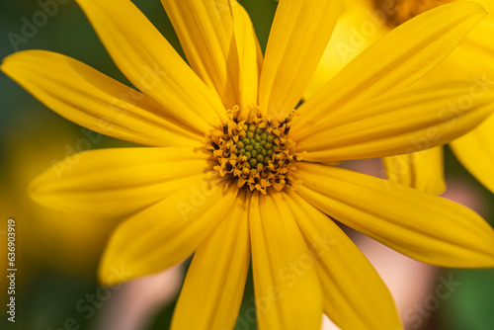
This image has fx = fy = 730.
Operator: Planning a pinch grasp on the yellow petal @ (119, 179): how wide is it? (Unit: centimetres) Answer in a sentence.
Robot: The true width of the yellow petal @ (119, 179) is 1.0 centimetres.
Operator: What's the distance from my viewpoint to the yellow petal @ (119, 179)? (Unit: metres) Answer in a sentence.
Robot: The camera sees the yellow petal @ (119, 179) at a depth of 0.110 metres.
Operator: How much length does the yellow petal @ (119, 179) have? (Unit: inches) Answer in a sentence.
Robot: The longest measurement of the yellow petal @ (119, 179) is around 1.1 inches.
